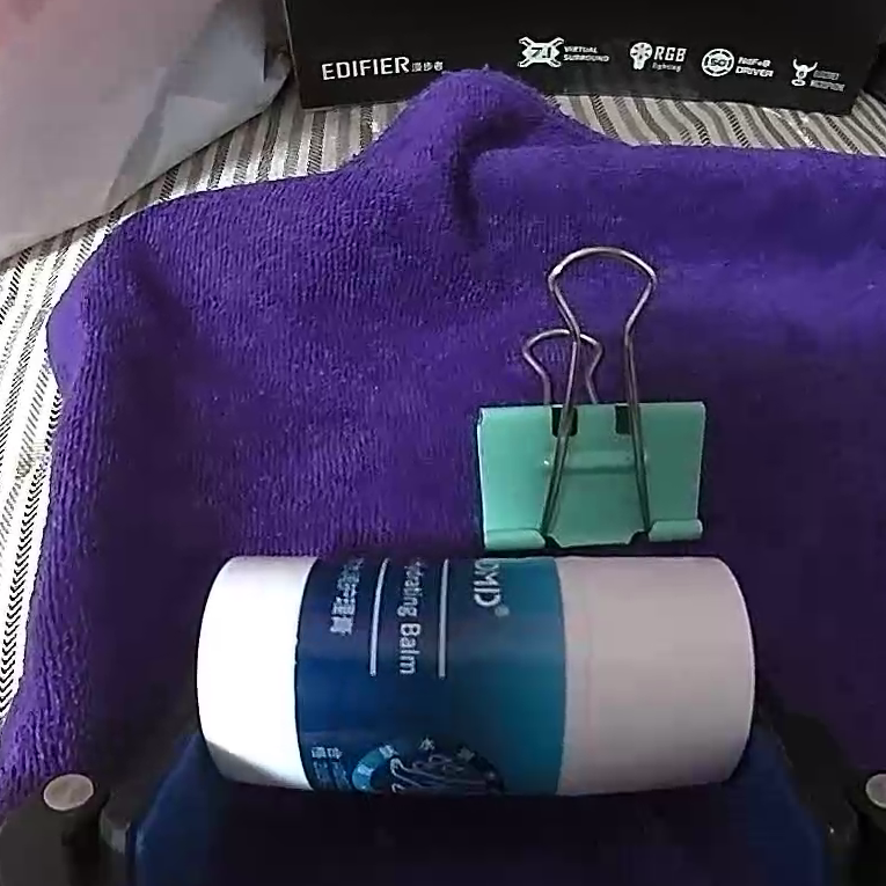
The balm tube — how wide is it in reality?
[A] 1.3 inches
[B] 0.8 inches
[C] 0.5 inches
Answer: [A] 1.3 inches
I want to know how far the binder clip is from the camera.
[A] 5.0 inches
[B] 3.0 inches
Answer: [A] 5.0 inches
